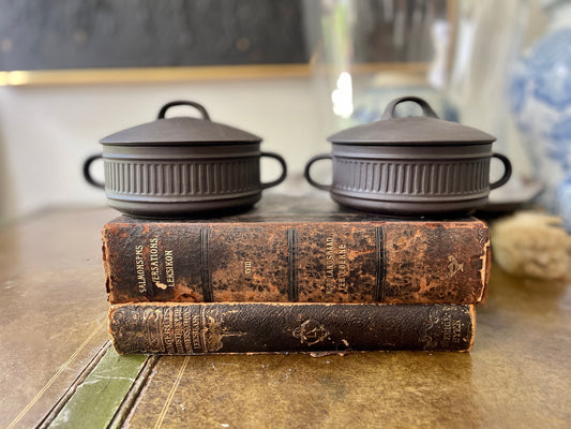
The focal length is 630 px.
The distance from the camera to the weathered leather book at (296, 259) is 41.2 centimetres.
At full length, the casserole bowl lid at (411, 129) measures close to 10.5 centimetres.
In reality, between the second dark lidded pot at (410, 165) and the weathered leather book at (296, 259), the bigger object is the weathered leather book.
